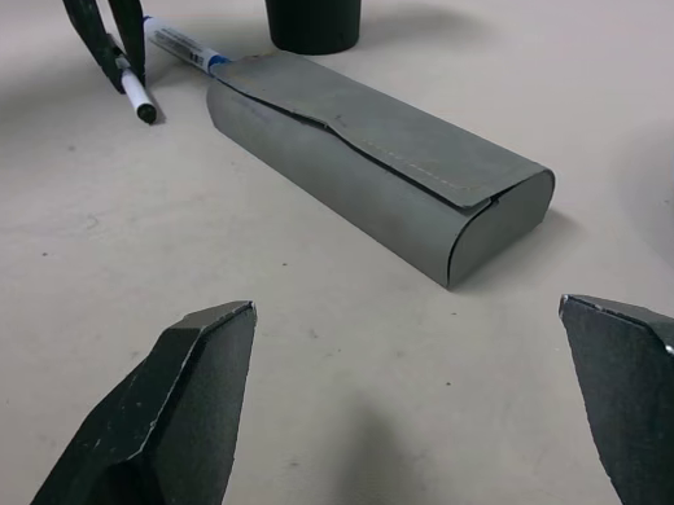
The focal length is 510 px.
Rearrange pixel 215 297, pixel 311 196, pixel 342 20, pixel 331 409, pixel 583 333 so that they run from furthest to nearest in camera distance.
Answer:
pixel 342 20 → pixel 311 196 → pixel 215 297 → pixel 331 409 → pixel 583 333

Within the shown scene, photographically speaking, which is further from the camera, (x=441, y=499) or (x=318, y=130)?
(x=318, y=130)

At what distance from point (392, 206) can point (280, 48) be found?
188mm

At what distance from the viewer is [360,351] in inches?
5.43

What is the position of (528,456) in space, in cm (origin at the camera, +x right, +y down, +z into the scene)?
(4.3, 4.6, 11.4)

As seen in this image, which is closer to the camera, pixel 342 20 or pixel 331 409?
pixel 331 409

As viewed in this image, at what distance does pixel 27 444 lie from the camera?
0.117 meters

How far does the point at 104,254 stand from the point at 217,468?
109 millimetres

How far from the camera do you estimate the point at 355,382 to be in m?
0.130

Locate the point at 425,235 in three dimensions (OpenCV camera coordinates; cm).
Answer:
(2.6, -0.5, 15.1)

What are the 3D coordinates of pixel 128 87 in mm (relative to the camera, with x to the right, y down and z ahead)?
(-98, -78, 245)

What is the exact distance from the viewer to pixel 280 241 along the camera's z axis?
0.569 ft

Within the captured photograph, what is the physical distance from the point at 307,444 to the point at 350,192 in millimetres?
87

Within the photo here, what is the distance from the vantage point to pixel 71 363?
0.135 metres

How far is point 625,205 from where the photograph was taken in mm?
188

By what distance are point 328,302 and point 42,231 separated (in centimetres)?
10.4

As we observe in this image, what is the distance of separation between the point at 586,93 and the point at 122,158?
22.4cm

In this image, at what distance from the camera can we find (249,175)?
0.668 feet

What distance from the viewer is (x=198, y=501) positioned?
7.1cm

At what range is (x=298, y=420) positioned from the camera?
121mm

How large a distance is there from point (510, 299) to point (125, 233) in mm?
128

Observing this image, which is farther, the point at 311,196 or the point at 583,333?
the point at 311,196

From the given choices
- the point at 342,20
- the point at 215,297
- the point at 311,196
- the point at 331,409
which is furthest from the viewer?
the point at 342,20
